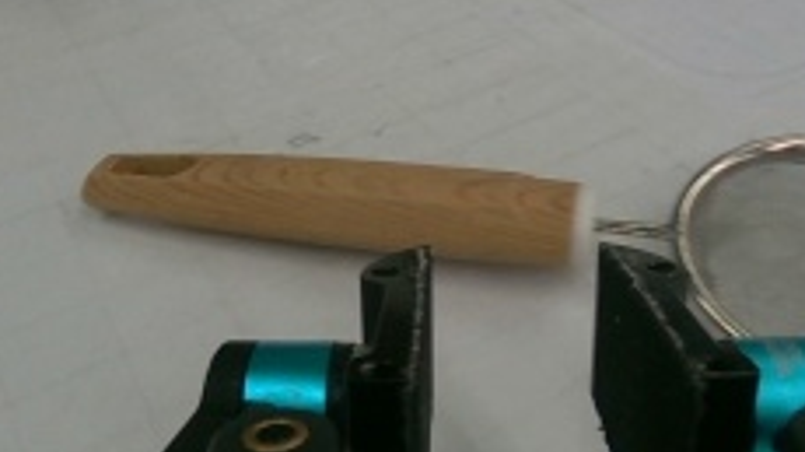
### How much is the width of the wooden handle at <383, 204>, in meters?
0.019 m.

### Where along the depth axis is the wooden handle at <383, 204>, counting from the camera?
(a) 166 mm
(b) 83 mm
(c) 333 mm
a

